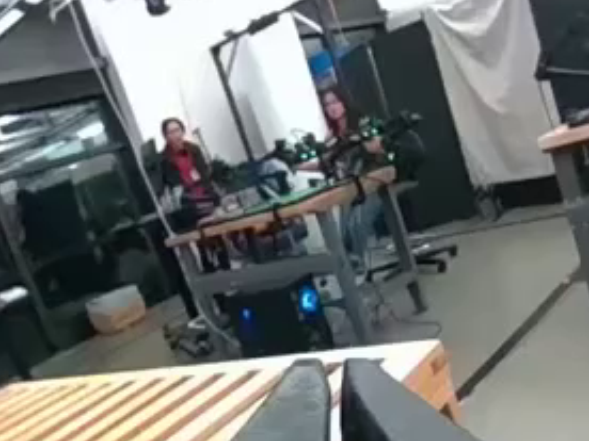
1. which is nearer, the spot at column 558, row 152 or the spot at column 376, row 52
The spot at column 558, row 152.
2. Say the depth of the spot at column 485, row 71.
Approx. 5.54 metres.
3. Does the spot at column 75, row 241 fall at a range of less than 10 metres from the camera? (yes/no)
Yes.
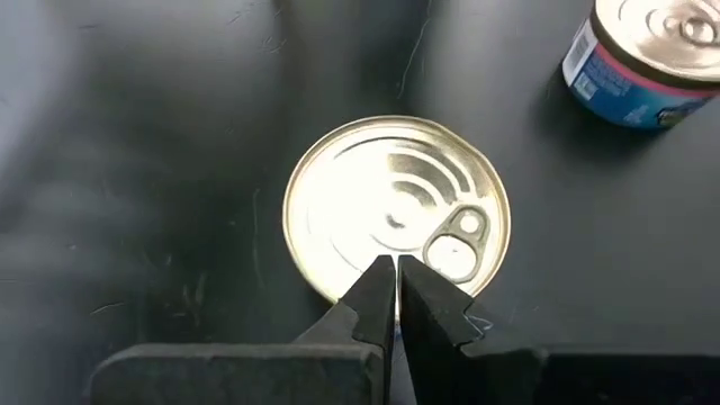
4. which is nearer, the spot at column 596, row 334 or the spot at column 642, row 26
The spot at column 596, row 334.
5. Say the depth of the spot at column 680, row 20.
Approx. 0.19 metres.
6. Does the spot at column 471, row 261 fall at a range of less than 0.27 metres from the camera? (yes/no)
Yes.
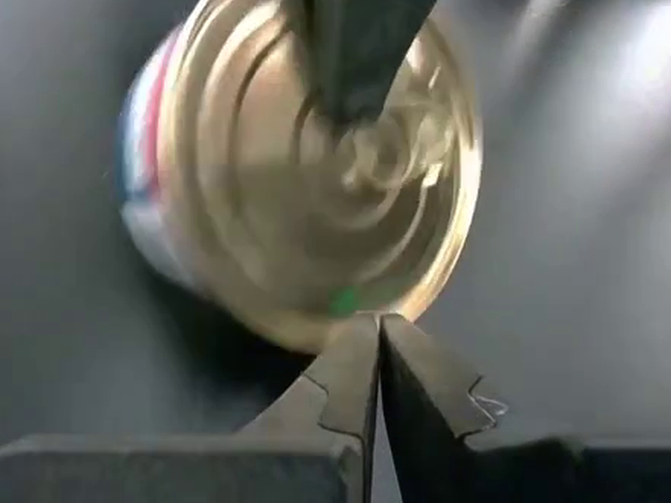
7. which is nearer, the spot at column 629, row 344 or the spot at column 664, row 98
The spot at column 629, row 344.
8. Say the depth of the spot at column 358, row 362.
Approx. 0.08 metres.
9. Does the spot at column 260, row 108 fall at a range of less than 0.06 metres from the camera? (yes/no)
No.
